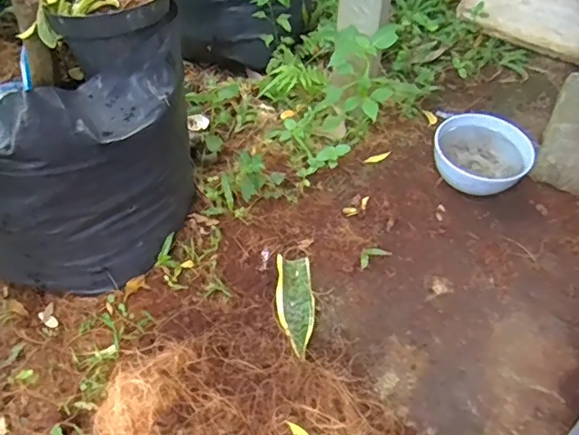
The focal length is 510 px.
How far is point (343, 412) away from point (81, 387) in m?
0.32

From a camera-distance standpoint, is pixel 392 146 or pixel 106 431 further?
pixel 392 146

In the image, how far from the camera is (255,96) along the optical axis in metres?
1.01

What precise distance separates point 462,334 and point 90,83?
1.854ft

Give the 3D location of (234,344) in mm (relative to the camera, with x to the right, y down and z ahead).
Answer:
(-70, 161, 649)

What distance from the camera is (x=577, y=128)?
0.91 m

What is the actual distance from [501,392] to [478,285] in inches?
5.89

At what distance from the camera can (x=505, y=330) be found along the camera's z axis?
0.72m

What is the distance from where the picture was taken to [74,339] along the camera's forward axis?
2.190ft

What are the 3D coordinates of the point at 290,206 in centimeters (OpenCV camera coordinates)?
(0.1, -1.8, 82.7)

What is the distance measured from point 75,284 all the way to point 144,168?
20.8 cm

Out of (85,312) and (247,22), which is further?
(247,22)

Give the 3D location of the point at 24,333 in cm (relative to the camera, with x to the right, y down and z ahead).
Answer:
(-35.4, 15.5, 66.6)

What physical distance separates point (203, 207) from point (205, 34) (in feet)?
1.27

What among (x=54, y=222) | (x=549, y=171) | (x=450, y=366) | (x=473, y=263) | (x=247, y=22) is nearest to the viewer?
(x=54, y=222)

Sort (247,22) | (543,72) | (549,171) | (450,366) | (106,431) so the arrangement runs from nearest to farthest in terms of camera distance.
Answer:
(106,431) < (450,366) < (549,171) < (247,22) < (543,72)

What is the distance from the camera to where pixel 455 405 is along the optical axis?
64.6 centimetres

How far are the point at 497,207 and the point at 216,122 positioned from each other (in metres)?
0.48

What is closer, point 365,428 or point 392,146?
point 365,428

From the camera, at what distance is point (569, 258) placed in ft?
2.60

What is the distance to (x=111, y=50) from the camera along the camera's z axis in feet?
1.90

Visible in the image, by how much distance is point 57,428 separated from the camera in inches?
22.53

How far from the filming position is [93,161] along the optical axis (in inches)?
22.20
